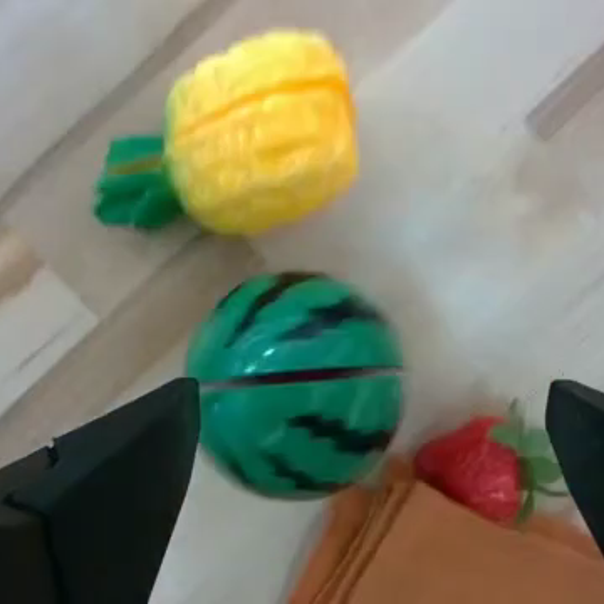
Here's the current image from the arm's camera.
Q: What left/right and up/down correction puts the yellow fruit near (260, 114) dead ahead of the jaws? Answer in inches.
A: left by 1.0 inches / up by 2.1 inches
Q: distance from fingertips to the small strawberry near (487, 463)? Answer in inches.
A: 3.0 inches
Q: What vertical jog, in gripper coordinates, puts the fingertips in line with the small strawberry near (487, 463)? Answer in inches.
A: down by 1.9 inches
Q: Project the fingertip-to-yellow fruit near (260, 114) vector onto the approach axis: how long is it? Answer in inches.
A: 1.7 inches
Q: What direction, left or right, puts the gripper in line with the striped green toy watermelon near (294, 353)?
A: left
